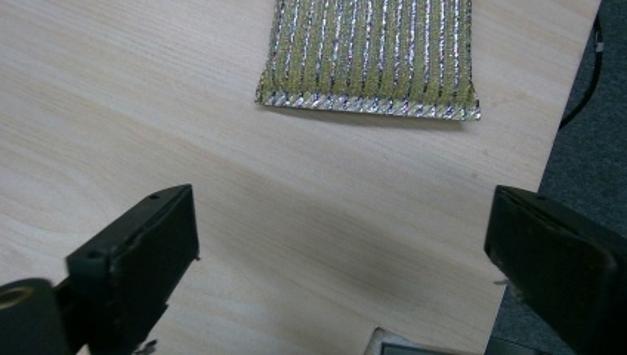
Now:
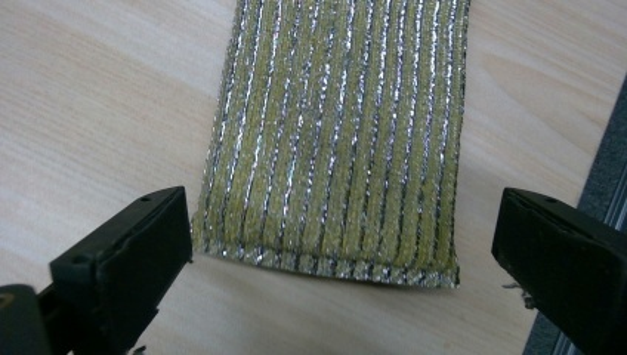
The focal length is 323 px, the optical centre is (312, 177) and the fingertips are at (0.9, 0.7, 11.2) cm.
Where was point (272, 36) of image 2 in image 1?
out of view
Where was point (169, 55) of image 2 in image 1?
out of view
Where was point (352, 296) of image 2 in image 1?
[393, 139]
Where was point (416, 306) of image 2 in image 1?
[447, 145]
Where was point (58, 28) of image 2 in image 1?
out of view
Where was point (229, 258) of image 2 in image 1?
[291, 106]
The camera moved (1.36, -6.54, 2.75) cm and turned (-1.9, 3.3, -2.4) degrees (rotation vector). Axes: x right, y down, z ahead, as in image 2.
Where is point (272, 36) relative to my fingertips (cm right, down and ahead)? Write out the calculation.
Match in image 1: out of view, so can't triangulate
Depth by eye ≈ 12.9 cm
Right of the camera = (x - centre x) × depth / focal length = (272 - 312) × 12.9 / 323 = -1.6 cm
Down from the camera = (y - centre y) × depth / focal length = (36 - 177) × 12.9 / 323 = -5.6 cm
Offset = (right, down, depth) - fingertips = (-1.6, -5.6, 12.9) - (0.9, 0.7, 11.2) = (-2.5, -6.3, 1.7) cm
Between the fingers? no
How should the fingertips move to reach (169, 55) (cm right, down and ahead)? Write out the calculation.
Match in image 1: out of view, so can't triangulate
Depth by eye ≈ 12.6 cm
Right of the camera = (x - centre x) × depth / focal length = (169 - 312) × 12.6 / 323 = -5.6 cm
Down from the camera = (y - centre y) × depth / focal length = (55 - 177) × 12.6 / 323 = -4.8 cm
Offset = (right, down, depth) - fingertips = (-5.6, -4.8, 12.6) - (0.9, 0.7, 11.2) = (-6.5, -5.5, 1.4) cm
Between the fingers? no
